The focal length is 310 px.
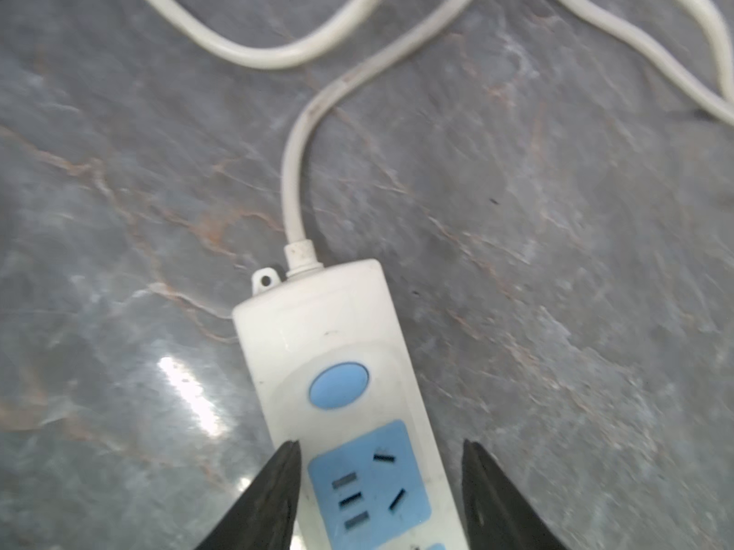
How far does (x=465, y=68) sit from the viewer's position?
0.144 metres

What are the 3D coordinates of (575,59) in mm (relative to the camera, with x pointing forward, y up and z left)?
(154, 104, -108)

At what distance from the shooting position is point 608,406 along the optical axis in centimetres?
14.7

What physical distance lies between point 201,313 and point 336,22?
116mm

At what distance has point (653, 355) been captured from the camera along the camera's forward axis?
6.01 inches

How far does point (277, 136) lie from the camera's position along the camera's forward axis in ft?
0.427

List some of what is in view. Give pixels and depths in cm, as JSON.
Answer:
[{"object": "blue-socket power strip", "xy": [326, 333], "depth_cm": 9.5}]

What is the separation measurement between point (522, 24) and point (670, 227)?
0.419ft

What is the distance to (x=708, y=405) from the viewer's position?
0.156 meters

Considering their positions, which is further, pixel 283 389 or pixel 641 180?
pixel 641 180

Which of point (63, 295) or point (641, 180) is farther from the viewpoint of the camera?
point (641, 180)

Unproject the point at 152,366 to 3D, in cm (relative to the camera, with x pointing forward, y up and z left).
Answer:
(11.9, -3.2, 8.0)

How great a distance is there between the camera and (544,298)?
145mm

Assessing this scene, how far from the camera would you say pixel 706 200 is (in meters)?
0.163

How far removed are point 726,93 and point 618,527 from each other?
0.758 ft

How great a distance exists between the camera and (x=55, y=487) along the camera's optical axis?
0.112m

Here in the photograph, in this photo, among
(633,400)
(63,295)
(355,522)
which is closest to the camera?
(355,522)

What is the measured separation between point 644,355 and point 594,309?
0.038 metres
